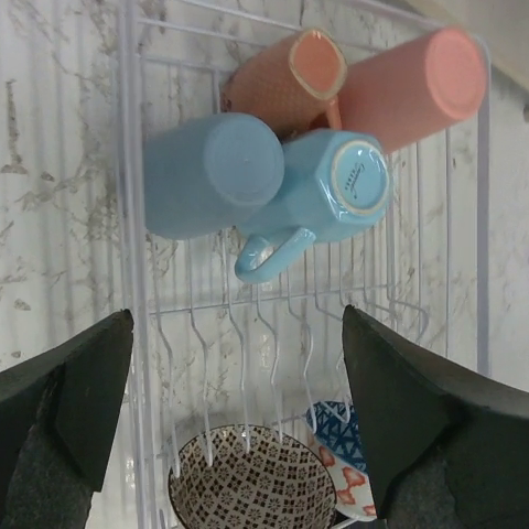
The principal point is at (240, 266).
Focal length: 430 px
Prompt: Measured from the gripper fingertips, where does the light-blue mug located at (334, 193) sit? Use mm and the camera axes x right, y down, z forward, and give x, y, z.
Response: (57, -62, 107)

